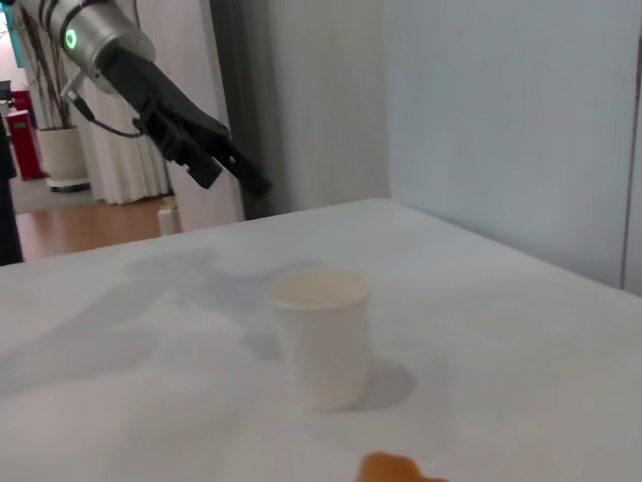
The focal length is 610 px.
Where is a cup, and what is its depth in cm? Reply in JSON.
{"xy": [321, 335], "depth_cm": 39.3}
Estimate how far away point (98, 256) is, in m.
0.770
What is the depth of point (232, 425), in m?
0.411
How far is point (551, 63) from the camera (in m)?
0.598
